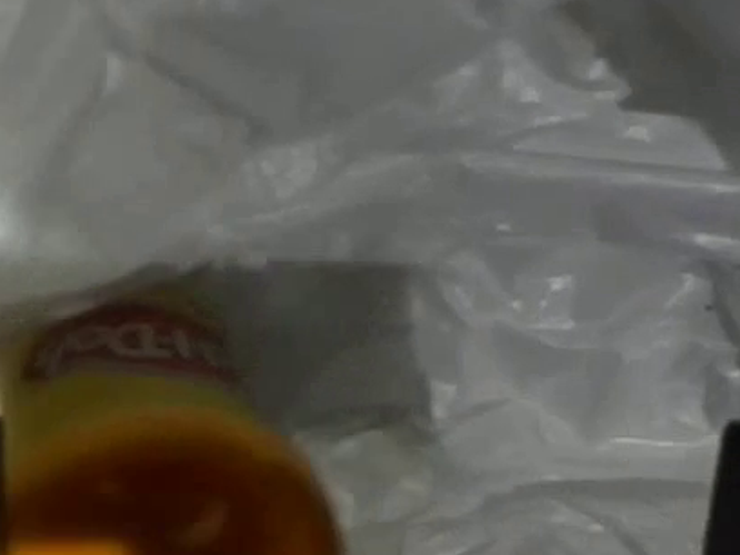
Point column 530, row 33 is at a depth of 190 millimetres.
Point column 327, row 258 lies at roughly 205 millimetres from the camera.
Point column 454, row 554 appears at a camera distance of 242 millimetres.
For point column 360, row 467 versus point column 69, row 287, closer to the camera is point column 69, row 287.
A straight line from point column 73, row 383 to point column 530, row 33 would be 79 millimetres long.
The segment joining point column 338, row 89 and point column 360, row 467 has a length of 74 millimetres.
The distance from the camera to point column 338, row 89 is 179 millimetres.
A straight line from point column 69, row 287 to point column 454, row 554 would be 100 millimetres long.
